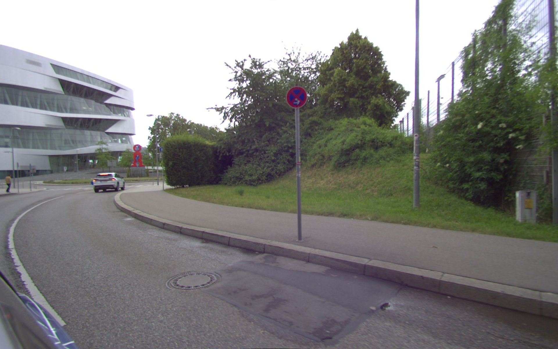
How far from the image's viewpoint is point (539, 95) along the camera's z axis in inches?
274

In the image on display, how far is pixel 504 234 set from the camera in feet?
18.8

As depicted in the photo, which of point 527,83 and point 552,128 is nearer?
point 552,128

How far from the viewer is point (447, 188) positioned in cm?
1131

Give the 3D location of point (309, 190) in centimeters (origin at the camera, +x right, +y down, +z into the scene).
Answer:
(200, 95, 1644)

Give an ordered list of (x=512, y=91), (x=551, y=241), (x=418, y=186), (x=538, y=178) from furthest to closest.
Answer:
(x=418, y=186), (x=512, y=91), (x=538, y=178), (x=551, y=241)

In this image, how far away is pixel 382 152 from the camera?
15.1 meters

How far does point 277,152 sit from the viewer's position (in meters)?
23.4

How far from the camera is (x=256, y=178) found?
22.3 metres

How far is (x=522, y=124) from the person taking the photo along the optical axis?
747cm

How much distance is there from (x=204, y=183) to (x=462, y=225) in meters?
20.9

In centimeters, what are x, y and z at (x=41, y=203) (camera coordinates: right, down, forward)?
(-1368, 169, 1704)

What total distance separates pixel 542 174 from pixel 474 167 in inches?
78.2

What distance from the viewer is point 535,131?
286 inches

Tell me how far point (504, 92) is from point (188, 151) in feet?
63.2

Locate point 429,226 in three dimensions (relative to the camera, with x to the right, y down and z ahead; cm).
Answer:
(353, 116, 659)

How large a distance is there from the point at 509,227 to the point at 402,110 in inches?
908

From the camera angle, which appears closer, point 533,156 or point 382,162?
point 533,156

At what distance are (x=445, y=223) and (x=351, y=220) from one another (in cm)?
209

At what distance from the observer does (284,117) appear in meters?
26.0

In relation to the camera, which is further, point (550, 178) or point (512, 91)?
point (512, 91)

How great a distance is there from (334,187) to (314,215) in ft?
22.5

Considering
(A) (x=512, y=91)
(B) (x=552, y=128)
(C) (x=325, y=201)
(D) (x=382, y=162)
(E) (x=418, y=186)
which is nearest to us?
(B) (x=552, y=128)
